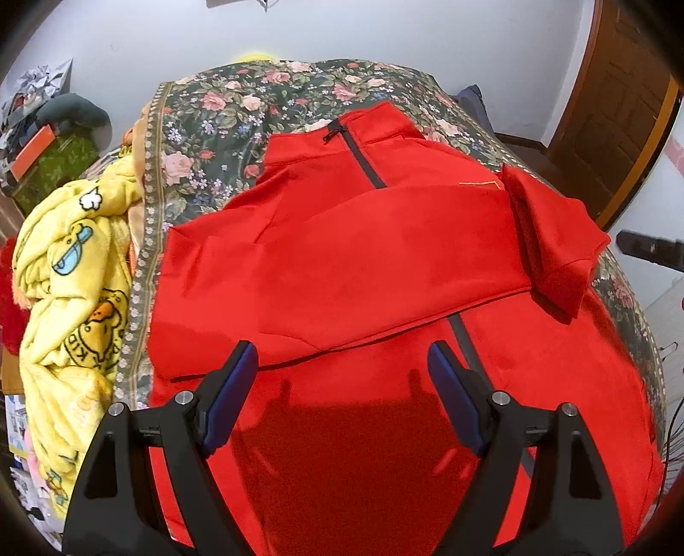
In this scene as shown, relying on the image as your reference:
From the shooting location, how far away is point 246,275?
0.270 m

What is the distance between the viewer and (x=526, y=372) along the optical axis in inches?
5.80

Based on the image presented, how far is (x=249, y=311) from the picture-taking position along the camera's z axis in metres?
0.231

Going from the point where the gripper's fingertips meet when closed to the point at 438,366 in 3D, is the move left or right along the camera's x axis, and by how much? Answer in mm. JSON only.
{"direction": "right", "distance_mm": 39}

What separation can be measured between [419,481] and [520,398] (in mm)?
88

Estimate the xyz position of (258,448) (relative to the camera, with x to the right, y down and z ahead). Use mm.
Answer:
(-57, 117, 144)

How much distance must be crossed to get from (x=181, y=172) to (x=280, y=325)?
0.301m

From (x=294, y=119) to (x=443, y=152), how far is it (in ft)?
0.897

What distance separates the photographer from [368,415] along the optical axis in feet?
0.484

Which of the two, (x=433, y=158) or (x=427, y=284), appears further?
(x=433, y=158)

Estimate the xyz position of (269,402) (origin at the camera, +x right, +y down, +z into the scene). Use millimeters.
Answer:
(-52, 90, 165)

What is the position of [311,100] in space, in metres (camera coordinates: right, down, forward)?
(-0.058, -0.329, 0.414)

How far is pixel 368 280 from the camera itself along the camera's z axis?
0.201 meters

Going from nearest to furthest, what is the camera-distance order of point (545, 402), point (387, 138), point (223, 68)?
point (545, 402)
point (387, 138)
point (223, 68)

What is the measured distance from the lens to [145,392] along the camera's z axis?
0.193 metres

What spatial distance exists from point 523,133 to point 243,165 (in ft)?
6.666

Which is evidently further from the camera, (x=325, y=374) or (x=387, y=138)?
(x=387, y=138)

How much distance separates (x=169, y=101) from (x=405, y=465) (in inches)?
22.21

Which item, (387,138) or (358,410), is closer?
(358,410)

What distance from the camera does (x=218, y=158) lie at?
1.172 ft

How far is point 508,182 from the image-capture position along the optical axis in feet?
0.763

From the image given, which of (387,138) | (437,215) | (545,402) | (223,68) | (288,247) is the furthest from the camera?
(223,68)

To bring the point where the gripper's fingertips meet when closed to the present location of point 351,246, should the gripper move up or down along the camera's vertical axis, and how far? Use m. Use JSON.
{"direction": "up", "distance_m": 0.059}

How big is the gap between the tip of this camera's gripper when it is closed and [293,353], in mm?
63

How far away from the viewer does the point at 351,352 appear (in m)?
0.177

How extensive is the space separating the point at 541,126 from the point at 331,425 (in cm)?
231.7

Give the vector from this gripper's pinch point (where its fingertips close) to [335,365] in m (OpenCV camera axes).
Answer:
(-0.004, 0.028, 0.043)
